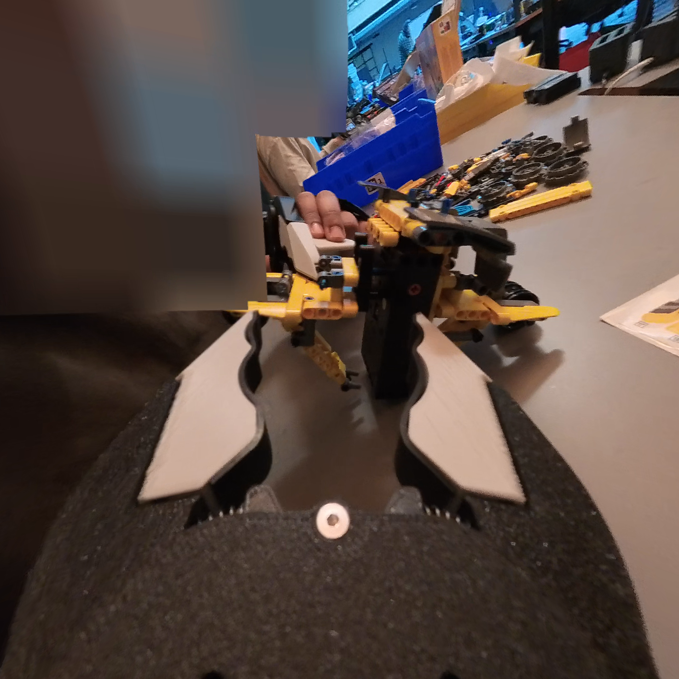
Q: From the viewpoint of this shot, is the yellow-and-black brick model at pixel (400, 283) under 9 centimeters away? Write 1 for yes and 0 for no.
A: 0
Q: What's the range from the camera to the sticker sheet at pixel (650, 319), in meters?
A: Roughly 0.170 meters.
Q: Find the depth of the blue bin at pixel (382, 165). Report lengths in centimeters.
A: Looks like 56.7 centimeters.
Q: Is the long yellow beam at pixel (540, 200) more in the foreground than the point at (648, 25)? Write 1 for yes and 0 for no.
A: 1
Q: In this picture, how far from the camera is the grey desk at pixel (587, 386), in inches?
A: About 6.3 inches from the camera.
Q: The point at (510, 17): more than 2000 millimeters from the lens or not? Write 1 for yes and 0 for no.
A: 1
